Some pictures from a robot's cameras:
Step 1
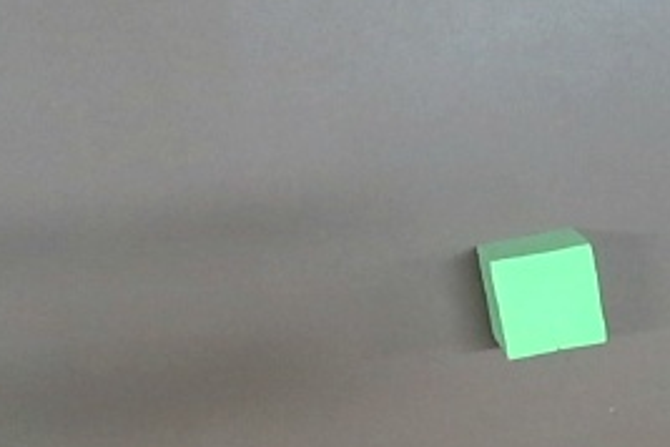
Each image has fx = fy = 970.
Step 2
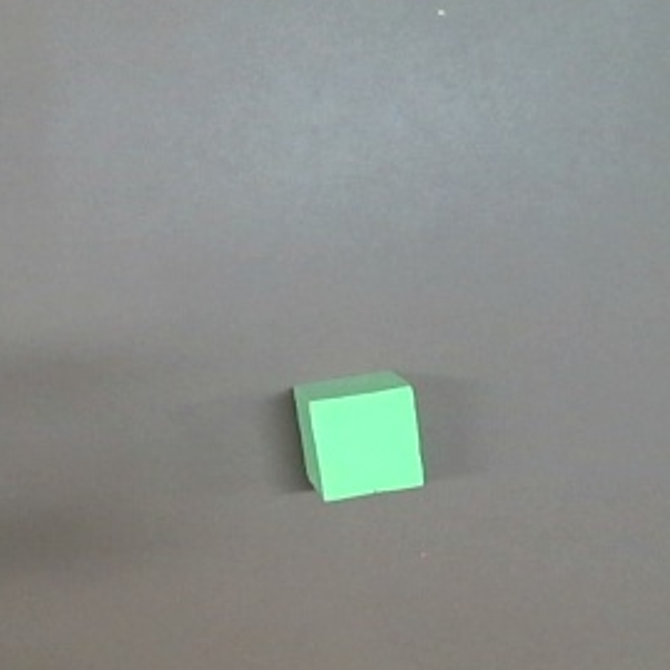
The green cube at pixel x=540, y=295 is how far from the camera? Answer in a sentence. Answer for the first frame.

The depth is 0.56 m.

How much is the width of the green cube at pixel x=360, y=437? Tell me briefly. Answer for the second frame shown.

0.07 m, roughly.

